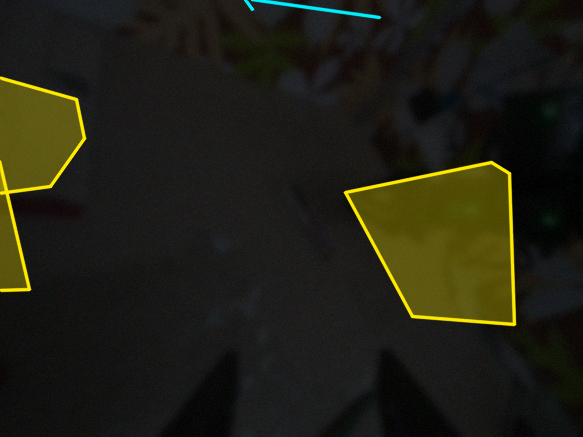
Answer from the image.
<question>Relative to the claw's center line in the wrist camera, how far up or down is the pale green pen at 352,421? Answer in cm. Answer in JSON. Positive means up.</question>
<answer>{"up_cm": -18.5}</answer>
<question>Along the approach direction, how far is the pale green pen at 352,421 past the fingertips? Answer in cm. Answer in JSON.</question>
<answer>{"answer_cm": 7.4}</answer>
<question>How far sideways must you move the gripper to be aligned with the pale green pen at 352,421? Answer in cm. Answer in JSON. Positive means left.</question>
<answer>{"left_cm": -4.3}</answer>
